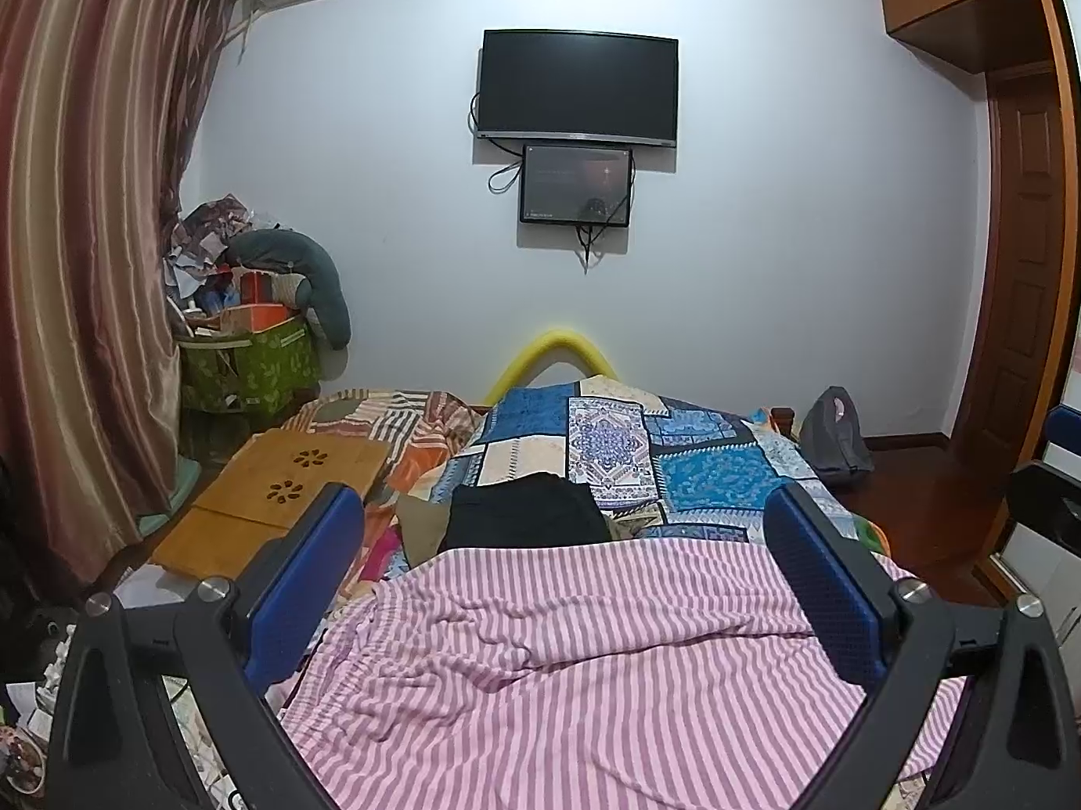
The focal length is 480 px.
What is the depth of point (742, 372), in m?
1.90
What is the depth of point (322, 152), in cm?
163.8
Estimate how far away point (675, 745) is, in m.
0.29
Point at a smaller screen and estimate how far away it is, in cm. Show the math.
Pixel: (578, 184)
Endpoints: (522, 182), (629, 188)
Apparent size = √((629 - 522)² + (188 - 182)²) = 107 px
Real size ≈ 37.5 cm
Depth = focal length · real size / apparent size = 480 · 37.5 / 107 = 168.2 cm
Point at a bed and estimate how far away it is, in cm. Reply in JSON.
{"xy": [718, 466], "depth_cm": 86.1}
